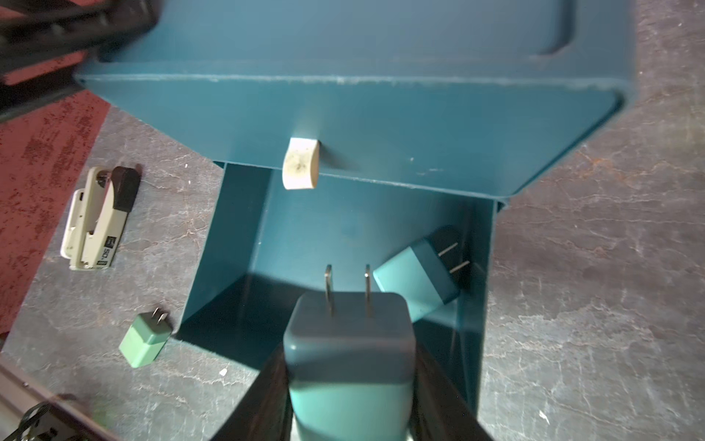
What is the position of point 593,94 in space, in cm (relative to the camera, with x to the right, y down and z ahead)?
(5.4, -2.5, 5.4)

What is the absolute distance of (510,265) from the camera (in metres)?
0.24

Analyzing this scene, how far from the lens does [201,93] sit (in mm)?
91

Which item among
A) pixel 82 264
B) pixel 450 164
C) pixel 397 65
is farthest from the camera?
pixel 82 264

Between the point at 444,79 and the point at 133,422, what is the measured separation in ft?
1.53

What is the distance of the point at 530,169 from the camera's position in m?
0.09

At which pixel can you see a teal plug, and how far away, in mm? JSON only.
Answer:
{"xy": [349, 332], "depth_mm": 73}

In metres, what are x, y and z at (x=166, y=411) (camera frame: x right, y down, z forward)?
(-0.221, 0.220, 0.299)

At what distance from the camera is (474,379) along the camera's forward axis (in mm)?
134

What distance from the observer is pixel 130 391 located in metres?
0.32

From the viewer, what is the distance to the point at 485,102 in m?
0.06

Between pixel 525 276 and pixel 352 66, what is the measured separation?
0.26m

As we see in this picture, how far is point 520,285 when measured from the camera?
237 mm

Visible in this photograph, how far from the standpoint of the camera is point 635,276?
217 mm

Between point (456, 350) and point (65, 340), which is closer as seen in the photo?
point (456, 350)

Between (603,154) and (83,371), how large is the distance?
68.0 centimetres

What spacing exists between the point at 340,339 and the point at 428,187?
8.2 centimetres

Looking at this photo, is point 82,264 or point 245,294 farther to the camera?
point 82,264
